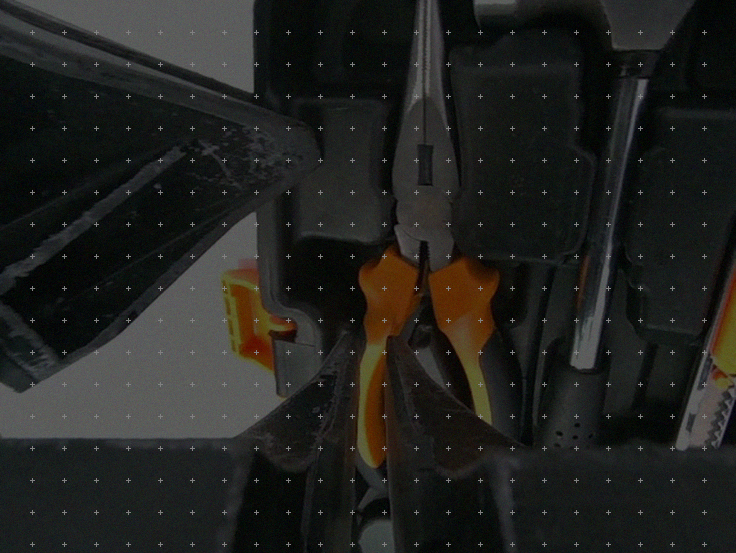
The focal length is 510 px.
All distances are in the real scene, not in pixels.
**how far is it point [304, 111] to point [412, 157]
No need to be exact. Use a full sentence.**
The distance from point [304, 111] to point [412, 157] is 3 centimeters.

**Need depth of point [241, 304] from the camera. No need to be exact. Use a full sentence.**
The photo places point [241, 304] at a depth of 19 centimeters.

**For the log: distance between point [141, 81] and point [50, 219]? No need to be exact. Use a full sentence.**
The vector from point [141, 81] to point [50, 219] has a length of 3 centimeters.

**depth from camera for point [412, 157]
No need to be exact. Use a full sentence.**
The depth at point [412, 157] is 13 centimeters.

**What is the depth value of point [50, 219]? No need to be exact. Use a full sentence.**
The depth at point [50, 219] is 10 centimeters.

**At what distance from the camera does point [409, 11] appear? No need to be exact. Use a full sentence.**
From the viewpoint of this photo, point [409, 11] is 13 centimeters away.

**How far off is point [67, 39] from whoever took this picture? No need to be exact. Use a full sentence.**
In this image, the depth of point [67, 39] is roughly 9 centimeters.

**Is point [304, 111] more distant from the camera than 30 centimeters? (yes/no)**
No.

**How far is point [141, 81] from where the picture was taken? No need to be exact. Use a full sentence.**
The z-distance from the camera to point [141, 81] is 9 centimeters.

